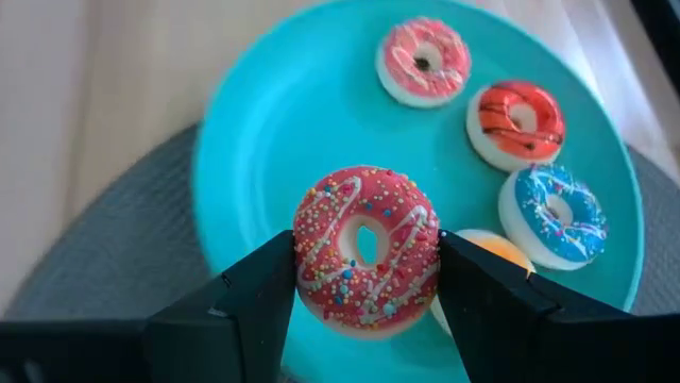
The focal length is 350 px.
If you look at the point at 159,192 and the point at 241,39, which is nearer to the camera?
the point at 159,192

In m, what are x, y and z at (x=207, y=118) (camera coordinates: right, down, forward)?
(-0.055, -0.030, 0.146)

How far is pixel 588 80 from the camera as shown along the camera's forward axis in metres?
0.213

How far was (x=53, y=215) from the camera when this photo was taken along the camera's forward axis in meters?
0.155

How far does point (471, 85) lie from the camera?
0.634 feet

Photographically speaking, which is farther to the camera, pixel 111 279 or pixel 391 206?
pixel 111 279

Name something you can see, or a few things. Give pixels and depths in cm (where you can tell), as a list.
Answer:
- smooth teal plate (267,128): 17.0 cm
- sprinkled ring donut (367,247)

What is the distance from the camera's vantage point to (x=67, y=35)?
187mm

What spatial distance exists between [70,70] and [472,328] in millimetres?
220

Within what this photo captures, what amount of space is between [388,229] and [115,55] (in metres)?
0.181

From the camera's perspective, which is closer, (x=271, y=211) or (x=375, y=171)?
(x=375, y=171)

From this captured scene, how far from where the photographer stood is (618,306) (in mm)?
140

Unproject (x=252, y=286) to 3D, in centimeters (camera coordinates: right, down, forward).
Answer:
(-1.7, 1.9, 7.0)

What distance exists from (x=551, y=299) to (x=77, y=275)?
0.173 meters

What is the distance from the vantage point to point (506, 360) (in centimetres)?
7.2

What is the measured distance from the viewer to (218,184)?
14.5 cm

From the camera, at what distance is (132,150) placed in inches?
6.65

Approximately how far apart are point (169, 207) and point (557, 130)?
188 mm
